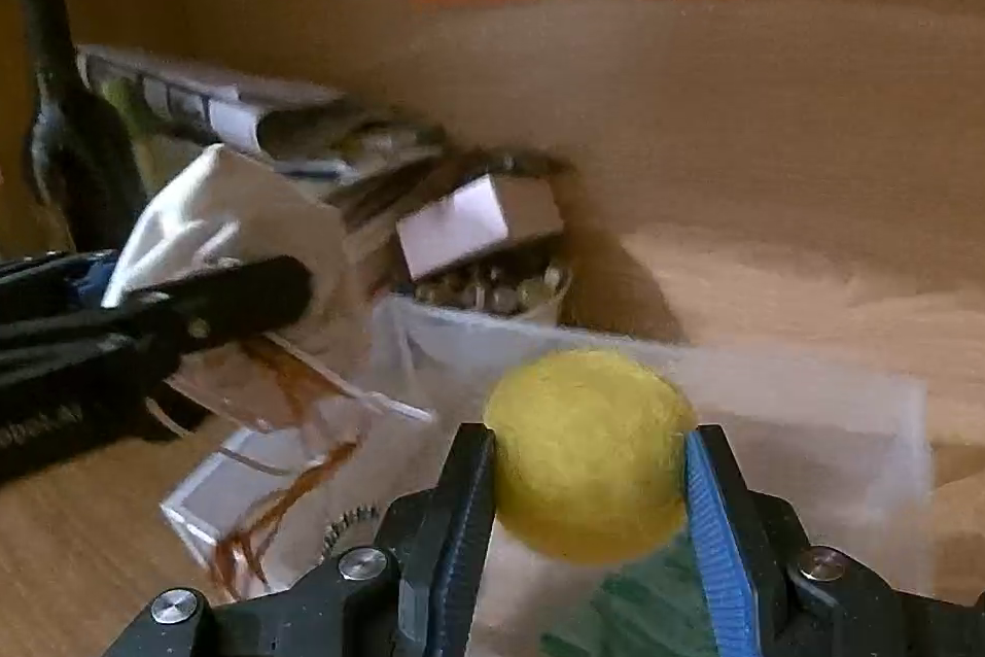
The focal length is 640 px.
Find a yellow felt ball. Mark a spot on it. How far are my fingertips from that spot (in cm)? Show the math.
Where the fingertips would meet: at (594, 466), depth ≈ 12.9 cm
Yellow felt ball: at (589, 427), depth ≈ 11.8 cm
Ahead = object depth − fingertip depth = 11.8 − 12.9 = -1.1 cm
Right of the fingertips ≈ -0.1 cm
Down from the fingertips ≈ -1.1 cm
Straight-line distance = √(ahead² + right² + down²) = √((-1.1)² + (-0.1)² + (-1.1)²) = 1.6 cm
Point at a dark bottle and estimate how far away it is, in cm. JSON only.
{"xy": [79, 158], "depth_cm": 25.5}
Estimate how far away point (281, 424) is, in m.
0.167
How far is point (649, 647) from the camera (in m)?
0.197
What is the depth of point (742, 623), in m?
0.070
